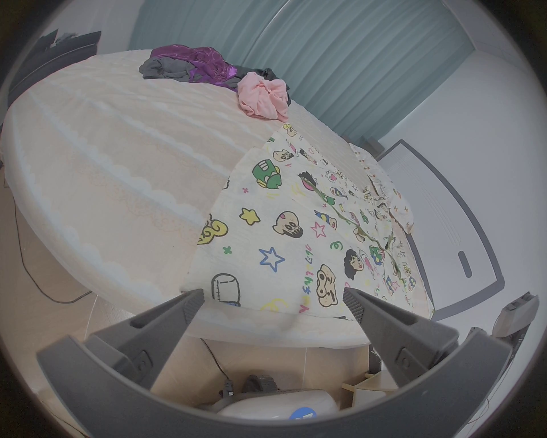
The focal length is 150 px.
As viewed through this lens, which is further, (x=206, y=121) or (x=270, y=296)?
(x=206, y=121)

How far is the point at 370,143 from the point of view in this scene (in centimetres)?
135.0

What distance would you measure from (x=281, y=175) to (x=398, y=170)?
4.492ft

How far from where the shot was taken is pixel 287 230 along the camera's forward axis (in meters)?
0.174

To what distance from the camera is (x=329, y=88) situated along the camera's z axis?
1.086 m

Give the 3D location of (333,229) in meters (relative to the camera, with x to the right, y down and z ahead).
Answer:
(0.099, 0.016, 0.229)

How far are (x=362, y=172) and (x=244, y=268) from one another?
917mm

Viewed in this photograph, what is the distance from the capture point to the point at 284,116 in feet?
1.376

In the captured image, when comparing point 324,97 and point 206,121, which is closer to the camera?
point 206,121

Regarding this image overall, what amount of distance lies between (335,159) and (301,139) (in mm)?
223

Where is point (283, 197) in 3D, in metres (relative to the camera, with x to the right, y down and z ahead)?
(0.015, -0.030, 0.205)

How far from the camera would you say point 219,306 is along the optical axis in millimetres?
107

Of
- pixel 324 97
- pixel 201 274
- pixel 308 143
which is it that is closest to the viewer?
pixel 201 274

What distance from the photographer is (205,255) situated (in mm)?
117

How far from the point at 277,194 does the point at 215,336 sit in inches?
7.14

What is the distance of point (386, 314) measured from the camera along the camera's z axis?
4.9cm

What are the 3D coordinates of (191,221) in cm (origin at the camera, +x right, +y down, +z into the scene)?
(-7.3, 0.2, 12.5)

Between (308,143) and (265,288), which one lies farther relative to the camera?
(308,143)

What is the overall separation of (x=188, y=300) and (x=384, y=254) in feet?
1.416

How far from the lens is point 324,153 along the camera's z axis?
489 millimetres

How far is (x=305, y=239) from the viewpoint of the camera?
18.2cm

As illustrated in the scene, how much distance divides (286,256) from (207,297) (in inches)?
3.40

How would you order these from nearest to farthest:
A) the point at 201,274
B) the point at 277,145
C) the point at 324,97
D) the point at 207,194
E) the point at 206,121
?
the point at 201,274 → the point at 207,194 → the point at 206,121 → the point at 277,145 → the point at 324,97
